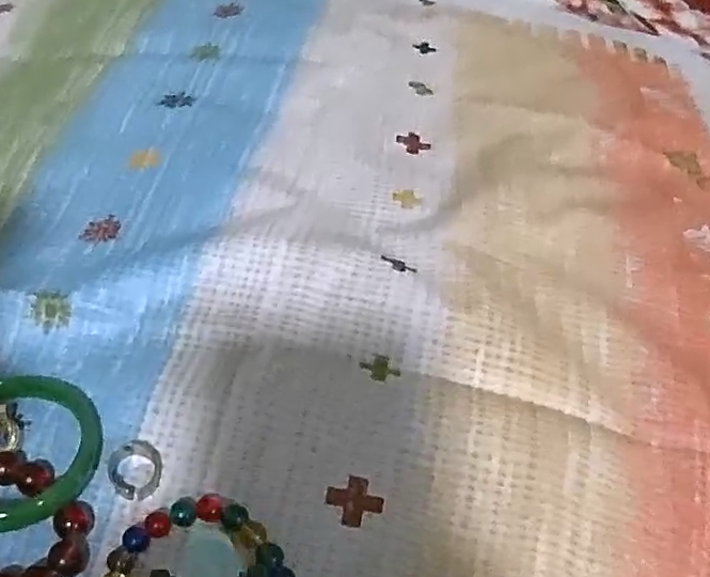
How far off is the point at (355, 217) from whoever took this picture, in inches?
12.6 in
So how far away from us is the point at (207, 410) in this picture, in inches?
9.4 in
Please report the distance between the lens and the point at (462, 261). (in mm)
304 mm
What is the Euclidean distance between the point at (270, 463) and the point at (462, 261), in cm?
13.4 cm
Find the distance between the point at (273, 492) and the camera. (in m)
0.221 m
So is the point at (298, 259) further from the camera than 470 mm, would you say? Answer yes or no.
no
